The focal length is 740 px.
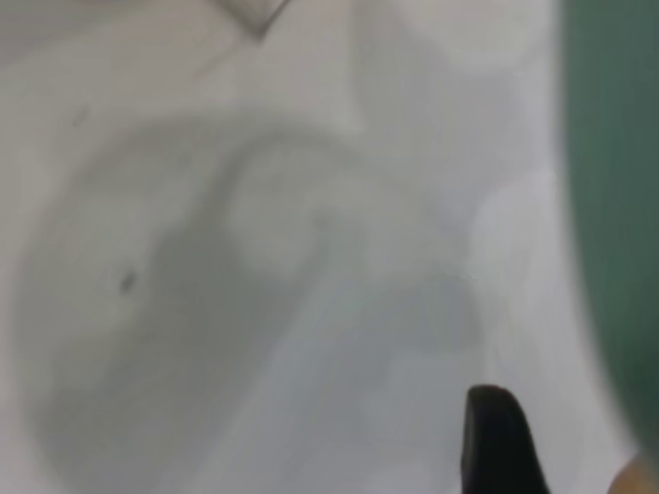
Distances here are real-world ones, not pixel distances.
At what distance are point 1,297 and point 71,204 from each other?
0.040m

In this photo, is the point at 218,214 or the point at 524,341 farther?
the point at 524,341

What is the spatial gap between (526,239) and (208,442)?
0.698 feet

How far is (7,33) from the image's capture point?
10.44 inches

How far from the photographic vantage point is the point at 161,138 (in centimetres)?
28.4

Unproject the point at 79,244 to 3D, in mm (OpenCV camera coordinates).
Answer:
(-83, -1, 251)

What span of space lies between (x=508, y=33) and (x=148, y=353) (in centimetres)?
30.6

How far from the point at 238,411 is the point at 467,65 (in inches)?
9.57

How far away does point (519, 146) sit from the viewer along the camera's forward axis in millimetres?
414

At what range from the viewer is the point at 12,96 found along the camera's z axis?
258 millimetres

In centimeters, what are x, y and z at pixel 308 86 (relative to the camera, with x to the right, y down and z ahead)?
(-0.9, -7.3, 33.7)

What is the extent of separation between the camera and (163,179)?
0.278 meters

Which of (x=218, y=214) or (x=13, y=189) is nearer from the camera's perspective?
(x=13, y=189)

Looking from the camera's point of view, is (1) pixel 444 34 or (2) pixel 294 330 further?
(1) pixel 444 34

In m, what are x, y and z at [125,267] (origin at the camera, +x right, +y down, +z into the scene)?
(-0.070, 0.007, 0.257)

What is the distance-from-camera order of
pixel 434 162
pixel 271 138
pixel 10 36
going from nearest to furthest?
1. pixel 10 36
2. pixel 271 138
3. pixel 434 162

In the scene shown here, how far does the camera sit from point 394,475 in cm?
29.1

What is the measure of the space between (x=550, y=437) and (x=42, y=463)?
231mm

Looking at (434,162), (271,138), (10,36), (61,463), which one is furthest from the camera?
(434,162)

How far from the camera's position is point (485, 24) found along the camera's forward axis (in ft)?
1.432

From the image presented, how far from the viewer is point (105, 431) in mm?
234

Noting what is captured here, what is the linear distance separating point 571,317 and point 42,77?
0.277 metres

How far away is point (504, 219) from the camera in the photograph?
0.385 metres
